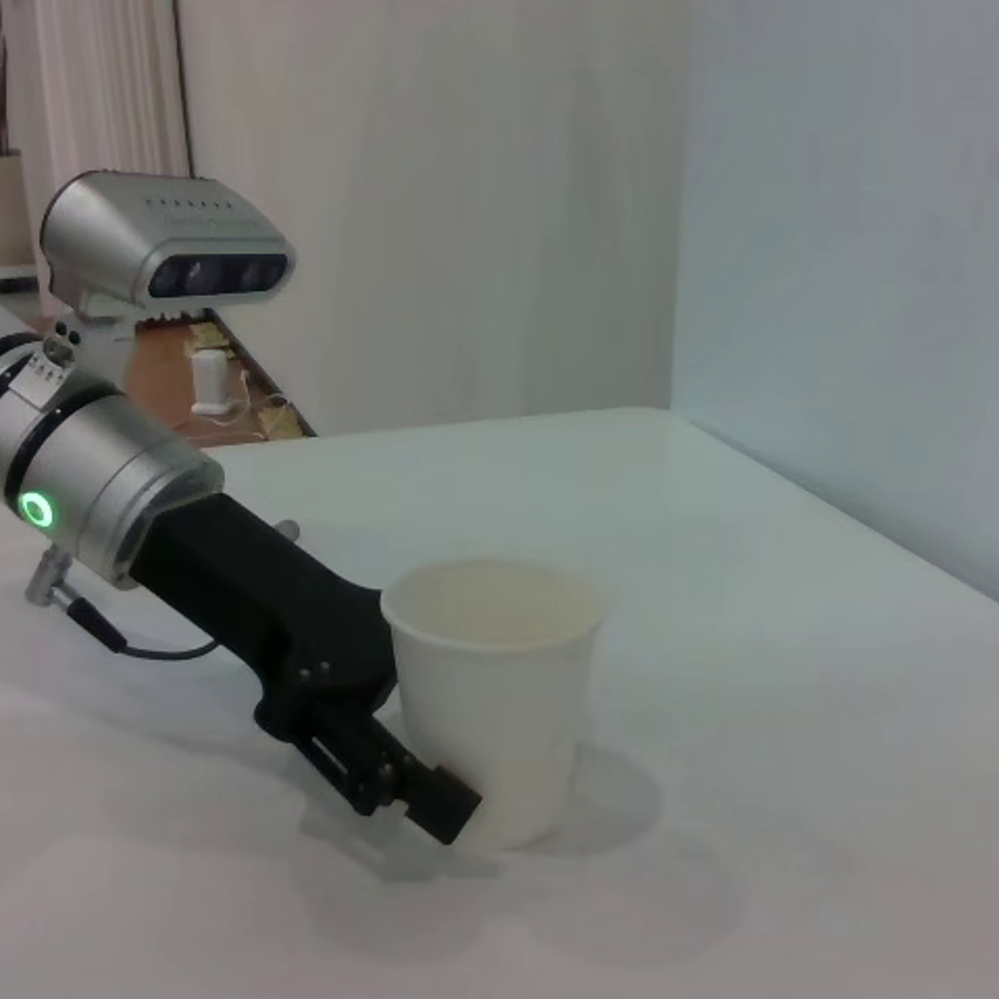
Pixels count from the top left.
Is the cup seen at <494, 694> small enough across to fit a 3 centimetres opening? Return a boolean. False
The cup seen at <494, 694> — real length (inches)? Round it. Approximately 4 inches
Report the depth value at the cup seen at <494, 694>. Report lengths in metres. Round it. Approximately 0.37 metres
